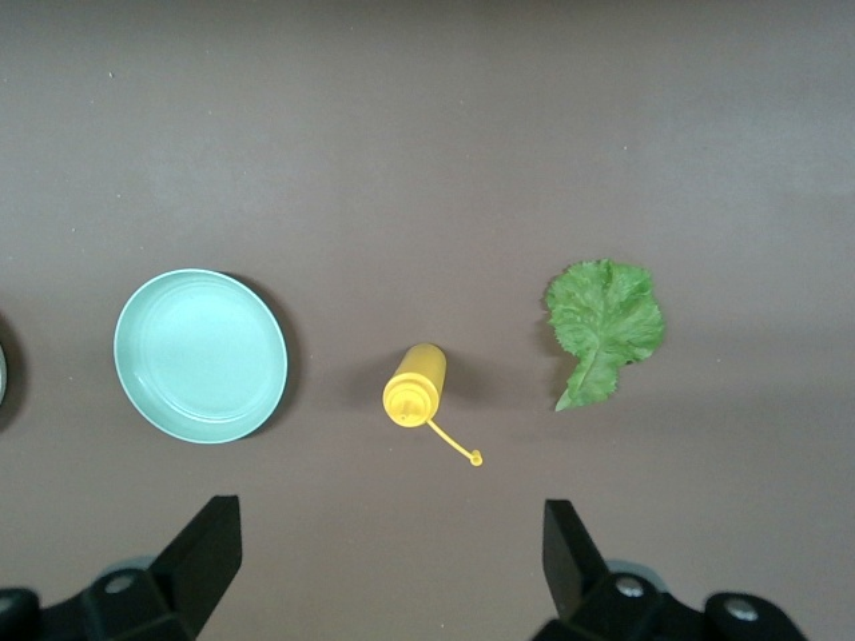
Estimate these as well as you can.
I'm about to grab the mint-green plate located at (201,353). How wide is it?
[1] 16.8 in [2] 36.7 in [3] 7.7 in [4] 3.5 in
3
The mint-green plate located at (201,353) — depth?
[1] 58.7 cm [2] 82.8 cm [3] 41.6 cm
1
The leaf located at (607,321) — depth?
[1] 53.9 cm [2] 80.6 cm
1
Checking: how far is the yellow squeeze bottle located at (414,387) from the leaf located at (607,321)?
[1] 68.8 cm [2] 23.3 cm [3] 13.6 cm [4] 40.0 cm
2
